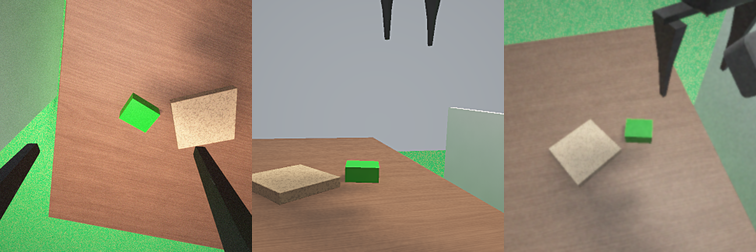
depth at the block @ (139, 113): 35.4 cm
the surface at (149, 76) distance to camera: 34.3 cm
farther target (the box @ (205, 117), the surface at (219, 57)): the box @ (205, 117)
line length the surface at (73, 187) to the surface at (93, 148): 18.0 cm
distance camera to the surface at (93, 148): 45.5 cm
